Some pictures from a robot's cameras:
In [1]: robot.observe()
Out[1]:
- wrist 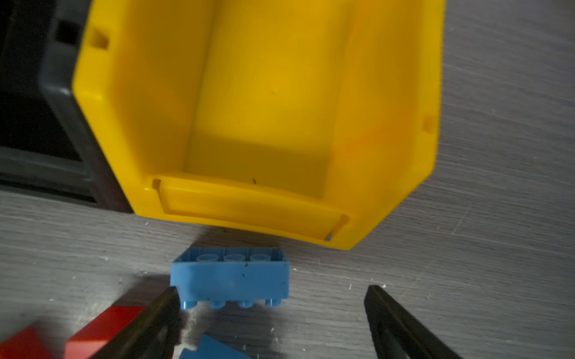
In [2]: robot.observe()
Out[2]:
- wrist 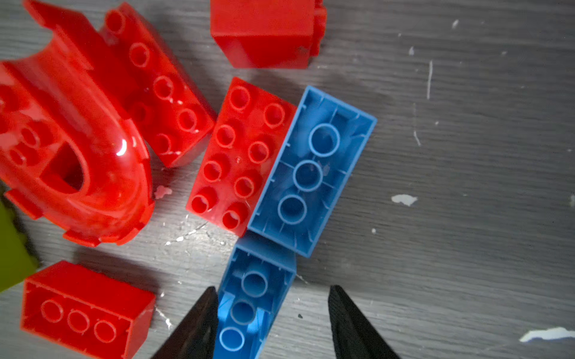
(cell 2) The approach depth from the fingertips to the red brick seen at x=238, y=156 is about 2.6 centimetres.
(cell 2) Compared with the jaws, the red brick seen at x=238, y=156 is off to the left.
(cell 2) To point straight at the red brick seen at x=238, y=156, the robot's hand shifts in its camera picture up.
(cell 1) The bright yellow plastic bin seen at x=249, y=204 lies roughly 4.2 centimetres from the fingertips.
